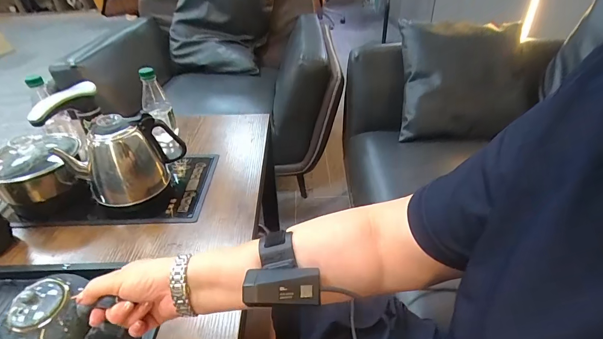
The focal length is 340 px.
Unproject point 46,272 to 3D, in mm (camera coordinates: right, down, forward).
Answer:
(-393, 158, 517)

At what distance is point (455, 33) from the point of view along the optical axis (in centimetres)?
109.1

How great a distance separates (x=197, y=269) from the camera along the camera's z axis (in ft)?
1.115

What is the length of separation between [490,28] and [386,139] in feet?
1.726

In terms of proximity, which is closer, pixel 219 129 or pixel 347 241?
pixel 347 241

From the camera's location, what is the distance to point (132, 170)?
0.607 metres

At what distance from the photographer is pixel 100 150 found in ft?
1.858

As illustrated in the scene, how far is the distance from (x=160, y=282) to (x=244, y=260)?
89 millimetres

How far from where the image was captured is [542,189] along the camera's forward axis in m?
0.201

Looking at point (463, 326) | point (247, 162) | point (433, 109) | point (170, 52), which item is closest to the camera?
point (463, 326)

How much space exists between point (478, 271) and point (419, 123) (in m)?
0.908

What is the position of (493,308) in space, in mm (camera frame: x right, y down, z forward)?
(121, 88, 212)

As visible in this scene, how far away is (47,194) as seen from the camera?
0.614 meters

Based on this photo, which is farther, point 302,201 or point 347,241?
point 302,201

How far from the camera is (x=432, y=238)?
0.901 feet

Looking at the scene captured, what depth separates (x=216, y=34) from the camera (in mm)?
1660

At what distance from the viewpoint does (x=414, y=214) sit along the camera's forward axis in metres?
0.289

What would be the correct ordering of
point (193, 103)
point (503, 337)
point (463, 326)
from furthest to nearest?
point (193, 103)
point (463, 326)
point (503, 337)

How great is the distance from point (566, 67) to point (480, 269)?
43.67 inches

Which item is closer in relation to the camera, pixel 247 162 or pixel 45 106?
pixel 45 106

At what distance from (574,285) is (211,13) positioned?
171.5 centimetres

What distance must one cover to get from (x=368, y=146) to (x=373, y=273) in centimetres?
79.9

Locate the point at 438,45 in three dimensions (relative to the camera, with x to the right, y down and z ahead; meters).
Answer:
(0.425, -0.386, 1.045)
